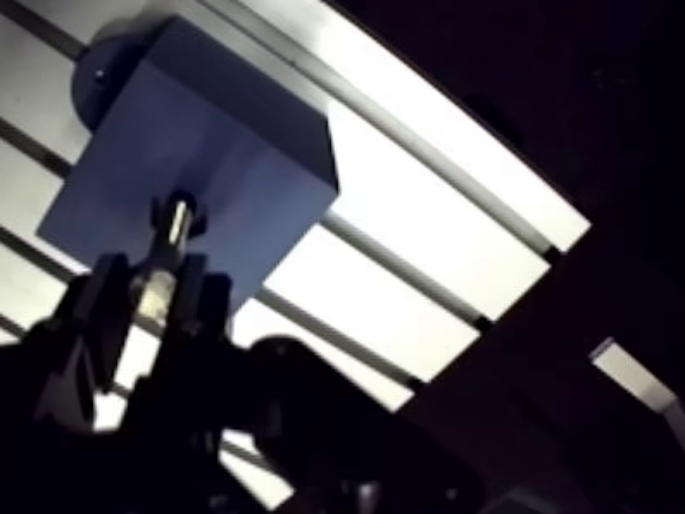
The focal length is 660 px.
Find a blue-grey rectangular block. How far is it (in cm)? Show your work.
Location: (209, 131)
Opposite edges: (102, 122), (294, 244)
Apparent span = √((294 - 102)² + (244 - 122)²) = 227 px
Actual span ≈ 7.3 cm
Depth = focal length × actual span / apparent span = 660 × 7.3 / 227 = 21.2 cm
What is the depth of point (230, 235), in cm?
21.4
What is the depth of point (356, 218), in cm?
29.1
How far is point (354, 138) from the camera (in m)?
0.273
